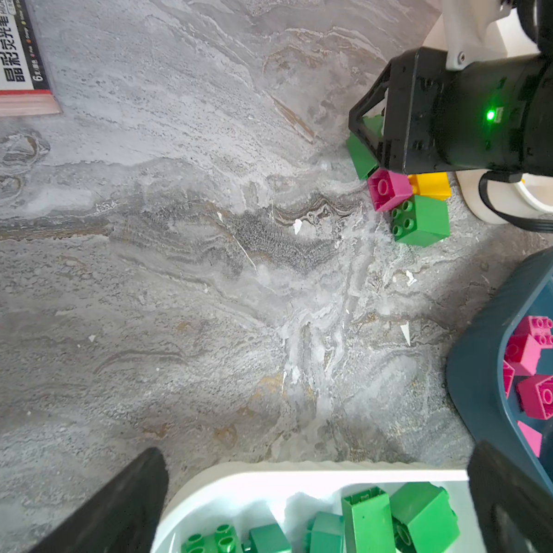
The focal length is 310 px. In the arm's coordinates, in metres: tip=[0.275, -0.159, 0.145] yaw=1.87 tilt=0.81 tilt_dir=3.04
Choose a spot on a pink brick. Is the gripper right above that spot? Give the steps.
Pink brick: at (388, 189)
Where the gripper would land: (240, 416)
Gap right in the picture: about 0.117 m
Gap up in the picture: about 0.174 m
Picture right, in the arm's axes = (cos(yaw), sin(yaw)) = (cos(1.87), sin(1.87)) = (-0.295, 0.956)
Picture up, in the arm's axes = (-sin(yaw), cos(yaw)) = (-0.956, -0.295)
Move = gap right * picture right + gap up * picture up = 0.117 * (-0.295, 0.956) + 0.174 * (-0.956, -0.295) = (-0.201, 0.061) m
Goal = tip + move = (0.275, -0.159) + (-0.201, 0.061) = (0.074, -0.098) m
Length of the move = sqrt((-0.201)^2 + 0.061^2) = 0.210 m
Lined up (within 0.02 m)? 0.210 >= 0.02, so no
